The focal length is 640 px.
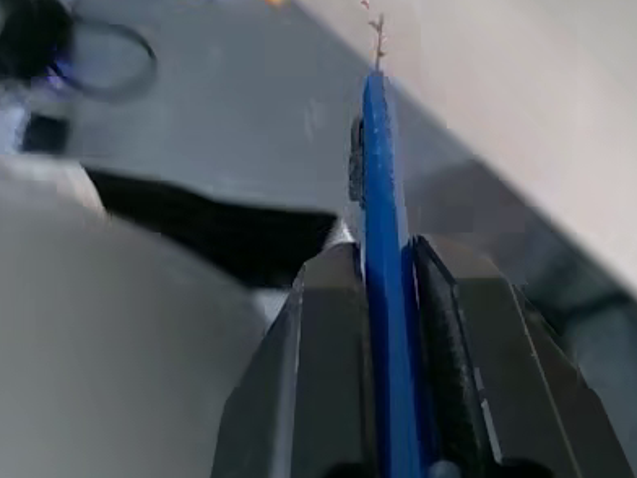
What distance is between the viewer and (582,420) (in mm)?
60

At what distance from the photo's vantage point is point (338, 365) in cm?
6.4

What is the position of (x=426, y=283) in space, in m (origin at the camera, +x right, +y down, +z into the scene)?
(0.013, 0.005, 0.078)

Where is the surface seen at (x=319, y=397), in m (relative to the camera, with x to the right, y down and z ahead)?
(0.000, 0.015, 0.061)

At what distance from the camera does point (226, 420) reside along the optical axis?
2.53 inches

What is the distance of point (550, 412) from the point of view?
6.0 cm

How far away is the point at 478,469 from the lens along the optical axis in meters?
0.06

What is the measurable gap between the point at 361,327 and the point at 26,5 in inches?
15.74

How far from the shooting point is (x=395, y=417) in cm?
6.6

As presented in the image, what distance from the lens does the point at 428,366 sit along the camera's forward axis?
0.07 meters

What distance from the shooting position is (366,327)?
0.07m

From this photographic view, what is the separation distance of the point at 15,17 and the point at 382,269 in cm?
38.7

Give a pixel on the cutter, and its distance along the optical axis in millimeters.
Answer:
(387,257), 83 millimeters
